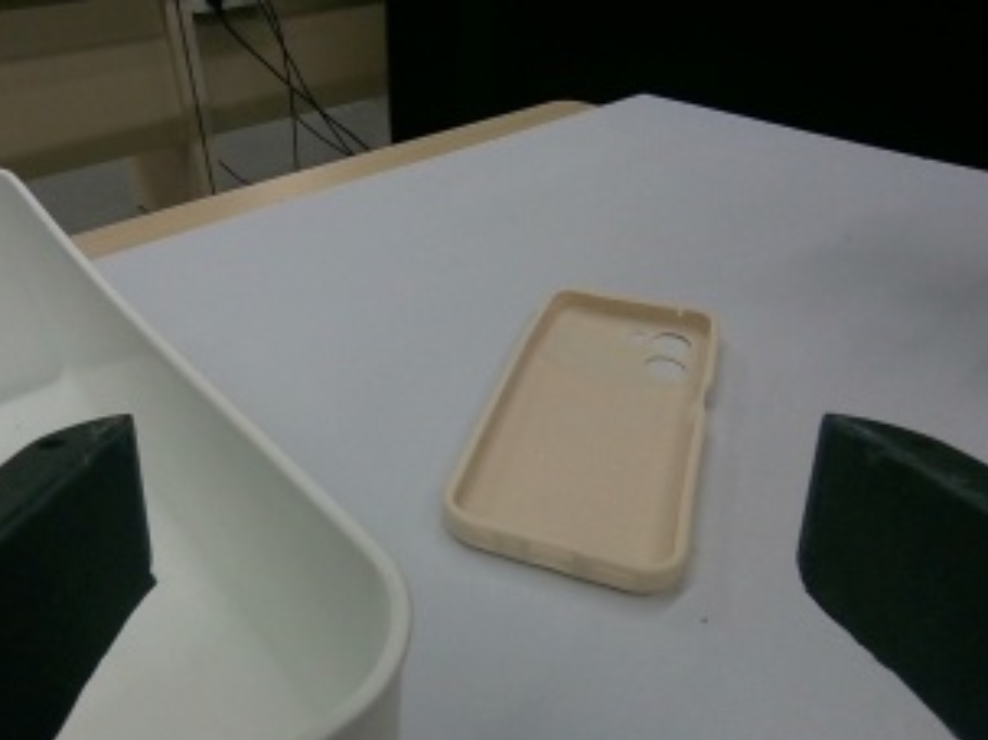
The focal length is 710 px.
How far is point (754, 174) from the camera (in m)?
0.521
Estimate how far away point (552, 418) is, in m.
0.297
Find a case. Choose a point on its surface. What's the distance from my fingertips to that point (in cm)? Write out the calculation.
Where the fingertips would meet: pixel (476, 437), depth ≈ 11.4 cm
Case: pixel (591, 431), depth ≈ 29.0 cm
Ahead = object depth − fingertip depth = 29.0 − 11.4 = 17.6 cm
Right of the fingertips ≈ 6.2 cm
Down from the fingertips ≈ 1.0 cm
Distance = √(ahead² + right² + down²) = √(17.6² + 6.2² + 1.0²) = 18.7 cm
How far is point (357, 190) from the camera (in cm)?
50.8
